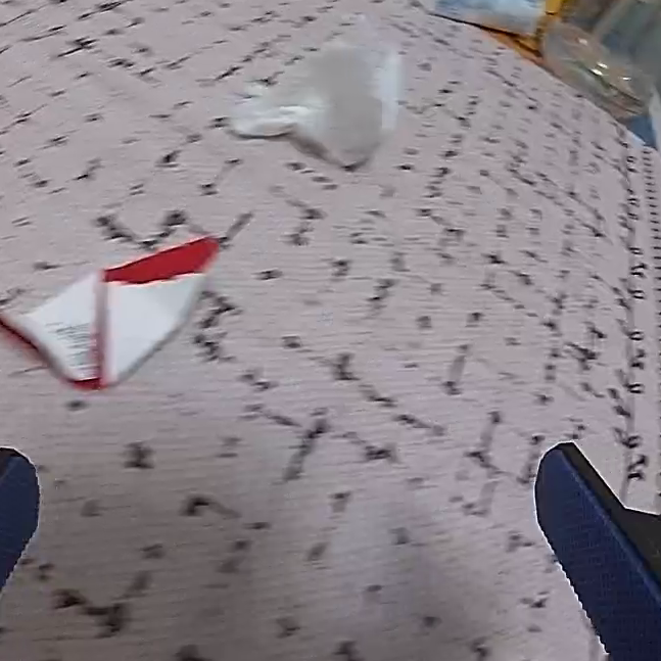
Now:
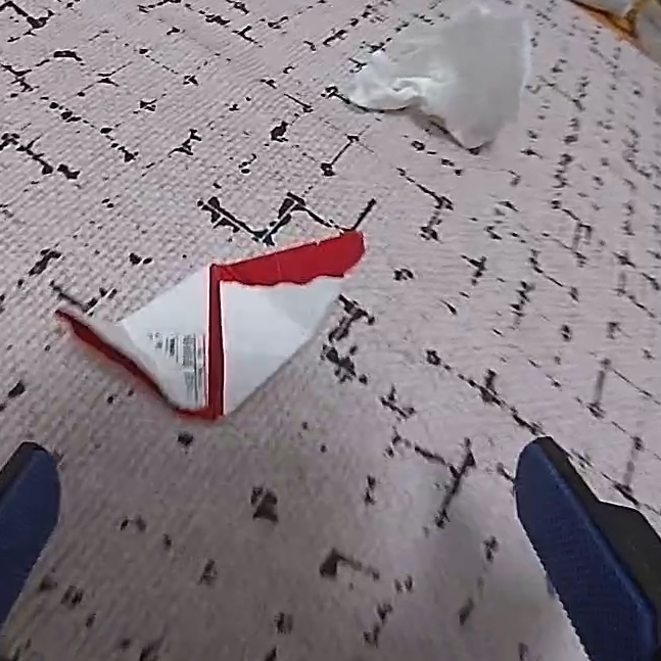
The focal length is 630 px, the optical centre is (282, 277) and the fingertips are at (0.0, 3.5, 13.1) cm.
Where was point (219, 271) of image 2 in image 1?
[106, 274]
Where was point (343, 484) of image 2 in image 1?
[208, 443]
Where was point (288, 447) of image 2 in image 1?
[162, 412]
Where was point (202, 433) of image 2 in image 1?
[91, 400]
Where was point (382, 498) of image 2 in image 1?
[242, 454]
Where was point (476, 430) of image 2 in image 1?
[331, 402]
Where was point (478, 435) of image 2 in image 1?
[332, 407]
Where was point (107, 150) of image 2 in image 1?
[24, 178]
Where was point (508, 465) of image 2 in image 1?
[361, 434]
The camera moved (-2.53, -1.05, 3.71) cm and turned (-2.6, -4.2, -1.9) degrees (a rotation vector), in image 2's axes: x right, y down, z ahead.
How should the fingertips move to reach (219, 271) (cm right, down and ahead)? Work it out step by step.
Match in image 1: (106, 274)
Lens distortion: too large to triangulate
Estimated depth ~ 17.4 cm
Right of the camera = (x - centre x) * depth / focal length = (219 - 282) * 17.4 / 630 = -1.7 cm
Down from the camera = (y - centre y) * depth / focal length = (271 - 277) * 17.4 / 630 = -0.2 cm
From the fingertips = (right, down, depth) - fingertips = (-1.7, -0.2, 17.4) - (0.0, 3.5, 13.1) = (-1.7, -3.7, 4.3) cm
Between the fingers? no
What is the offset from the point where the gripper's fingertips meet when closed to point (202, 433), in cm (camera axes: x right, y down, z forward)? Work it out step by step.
Match in image 1: (91, 400)
Lens distortion: small
Without the rotation = (91, 400) rotated by (2.6, 4.2, 1.9) degrees = (138, 363)
Disparity in y = 363 - 433 = -70 px
Pixels from centre = 363 - 277 = 86 px
Depth = (focal length * move down - pixels from centre * move ahead) / disparity = (630 * (-1.05) - 86 * 3.71) / (-70) = (-661.5 - 319.06) / (-70) = -980.56 / (-70) = 14.0 cm
Right of the camera = (x - centre x) * depth / focal length = (202 - 282) * 14.0 / 630 = -1.8 cm
Down from the camera = (y - centre y) * depth / focal length = (433 - 277) * 14.0 / 630 = 3.5 cm
From the fingertips = (right, down, depth) - fingertips = (-1.8, 3.5, 14.0) - (0.0, 3.5, 13.1) = (-1.8, 0.0, 0.9) cm
Between the fingers? maybe
